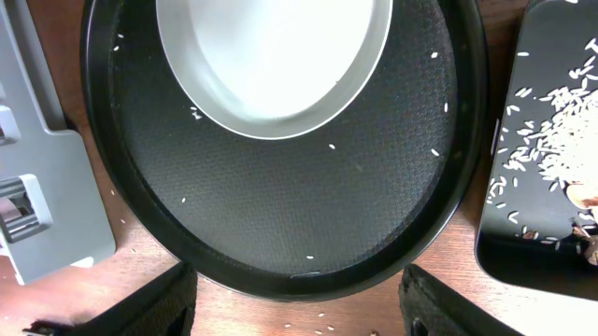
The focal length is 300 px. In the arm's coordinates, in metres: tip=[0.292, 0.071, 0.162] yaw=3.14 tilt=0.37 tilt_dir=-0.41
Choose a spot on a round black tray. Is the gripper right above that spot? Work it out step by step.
Round black tray: pixel (279, 215)
Spot straight below the gripper: (366, 155)
Error right in the picture ≈ -0.078 m
Error up in the picture ≈ -0.067 m
Picture right, in the arm's axes = (cos(yaw), sin(yaw)) = (cos(3.14), sin(3.14)) = (-1.000, 0.002)
Picture up, in the arm's axes = (-sin(yaw), cos(yaw)) = (-0.002, -1.000)
Move = error right · picture right + error up · picture up = -0.078 · (-1.000, 0.002) + (-0.067) · (-0.002, -1.000) = (0.078, 0.067) m
New position = tip + move = (0.292, 0.071) + (0.078, 0.067) = (0.370, 0.138) m
Distance to move = √(0.078² + 0.067²) = 0.103 m
Lined up (within 0.02 m)? 0.103 ≥ 0.02, so no
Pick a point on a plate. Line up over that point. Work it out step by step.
Plate: pixel (271, 56)
Spot straight below the gripper: (366, 155)
Error right in the picture ≈ -0.080 m
Error up in the picture ≈ 0.077 m
Picture right, in the arm's axes = (cos(yaw), sin(yaw)) = (cos(3.14), sin(3.14)) = (-1.000, 0.002)
Picture up, in the arm's axes = (-sin(yaw), cos(yaw)) = (-0.002, -1.000)
Move = error right · picture right + error up · picture up = -0.080 · (-1.000, 0.002) + 0.077 · (-0.002, -1.000) = (0.080, -0.077) m
New position = tip + move = (0.292, 0.071) + (0.080, -0.077) = (0.372, -0.006) m
Distance to move = √(0.080² + (-0.077)²) = 0.111 m
Lined up to begin with (within 0.02 m)? 0.111 ≥ 0.02, so no
